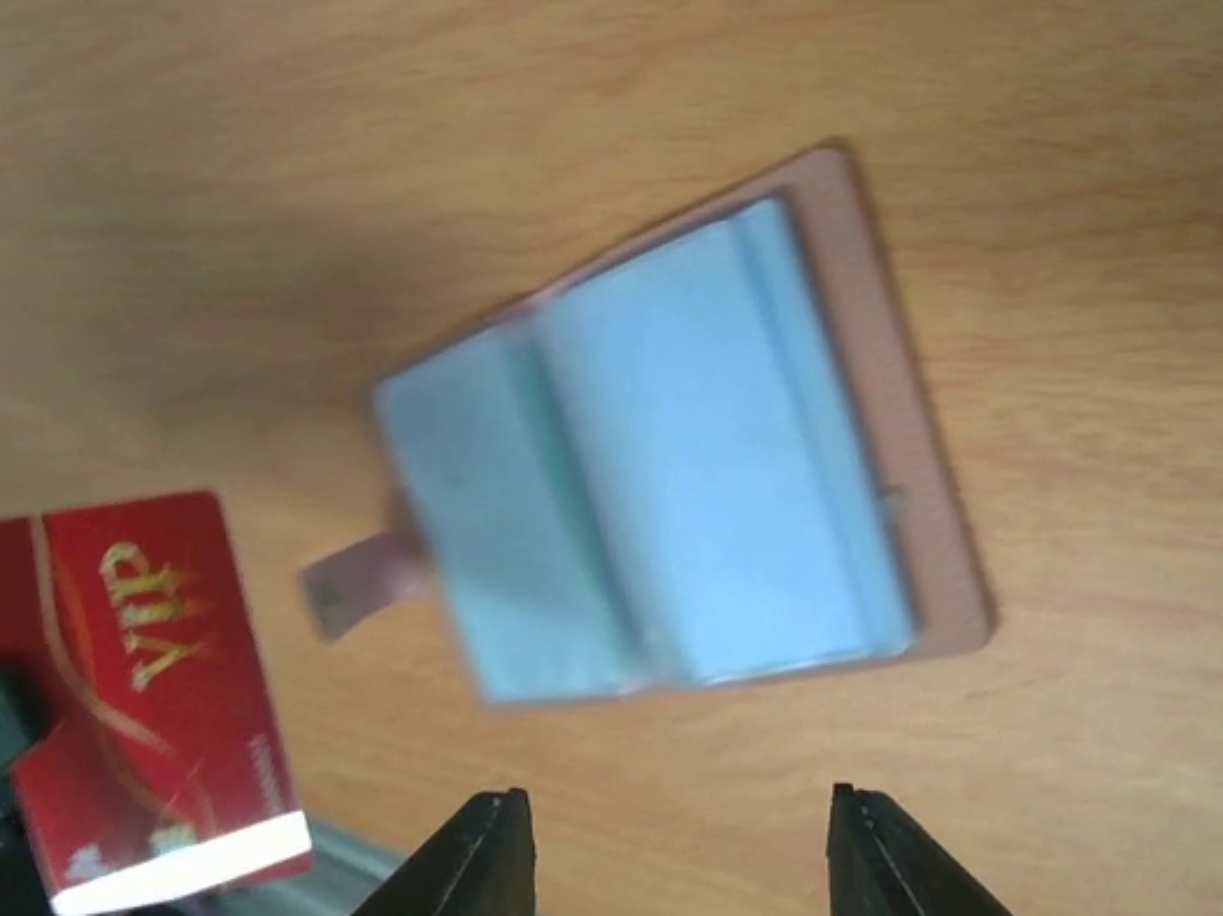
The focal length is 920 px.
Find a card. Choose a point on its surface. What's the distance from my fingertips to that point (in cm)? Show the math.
Where the fingertips would meet: pixel (680, 840), depth ≈ 9.5 cm
Card: pixel (156, 789), depth ≈ 18.5 cm
Ahead = object depth − fingertip depth = 18.5 − 9.5 = 9.0 cm
Right of the fingertips ≈ -10.6 cm
Down from the fingertips ≈ 2.2 cm
Straight-line distance = √(ahead² + right² + down²) = √(9.0² + (-10.6)² + 2.2²) = 14.1 cm
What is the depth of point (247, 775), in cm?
18.7
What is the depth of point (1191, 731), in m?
0.170
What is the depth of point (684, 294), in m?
0.192
